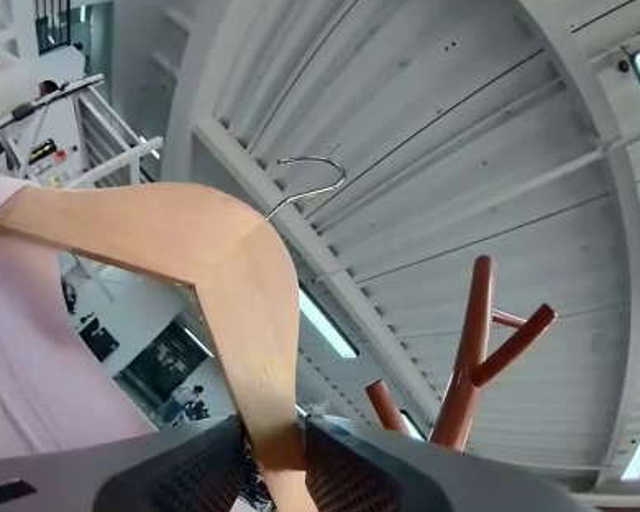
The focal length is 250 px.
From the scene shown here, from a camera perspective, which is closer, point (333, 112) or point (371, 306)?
point (333, 112)

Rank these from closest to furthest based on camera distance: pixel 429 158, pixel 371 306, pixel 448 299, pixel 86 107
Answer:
pixel 86 107, pixel 429 158, pixel 448 299, pixel 371 306

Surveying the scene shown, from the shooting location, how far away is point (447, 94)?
114.3 cm

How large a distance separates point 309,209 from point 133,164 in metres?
1.337

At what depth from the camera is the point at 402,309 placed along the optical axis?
2.137m

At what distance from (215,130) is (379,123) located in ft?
4.269

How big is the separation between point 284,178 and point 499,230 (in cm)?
154.4

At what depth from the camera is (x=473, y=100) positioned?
1099 millimetres

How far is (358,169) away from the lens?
1640 mm

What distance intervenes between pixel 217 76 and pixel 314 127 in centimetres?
78.7

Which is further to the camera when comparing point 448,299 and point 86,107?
point 448,299

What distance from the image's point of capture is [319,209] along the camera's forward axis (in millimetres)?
1995

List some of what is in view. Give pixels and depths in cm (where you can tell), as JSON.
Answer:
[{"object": "hanger", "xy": [205, 235]}, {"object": "metal hook", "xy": [307, 182], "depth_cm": 190.0}]

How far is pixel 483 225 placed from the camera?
1.422 meters

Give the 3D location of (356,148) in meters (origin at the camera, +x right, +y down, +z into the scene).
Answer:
(0.243, -0.682, 1.561)

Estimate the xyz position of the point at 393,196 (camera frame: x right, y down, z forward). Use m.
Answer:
(0.477, -0.393, 1.628)

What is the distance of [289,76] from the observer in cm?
144.7

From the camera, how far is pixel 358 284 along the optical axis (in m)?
2.236
